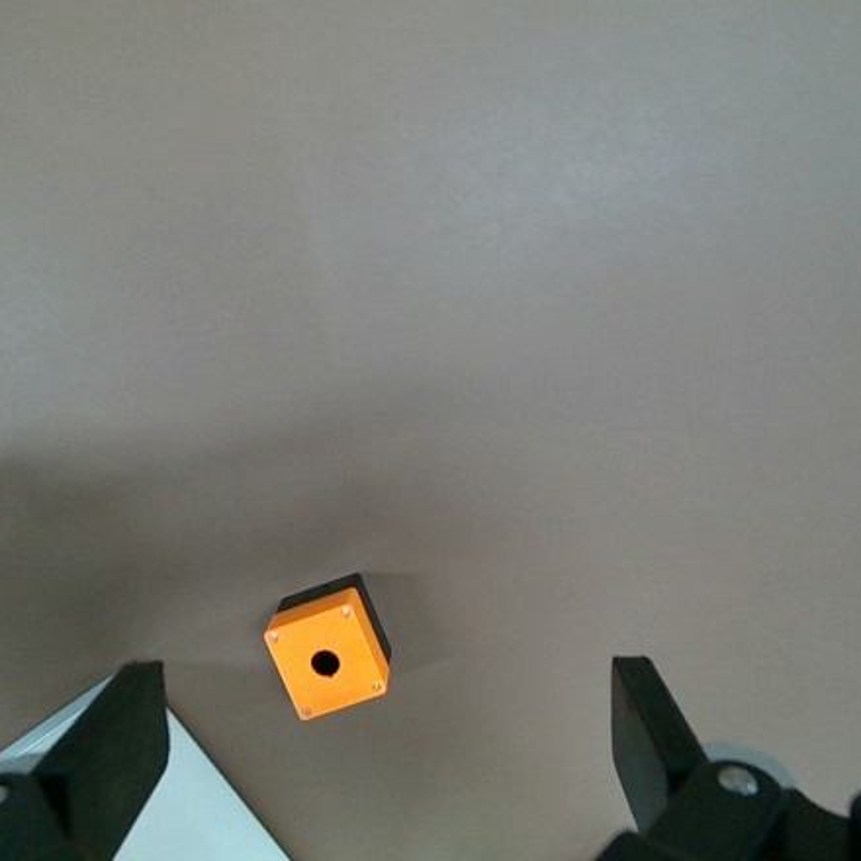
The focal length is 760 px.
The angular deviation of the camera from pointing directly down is 12°.
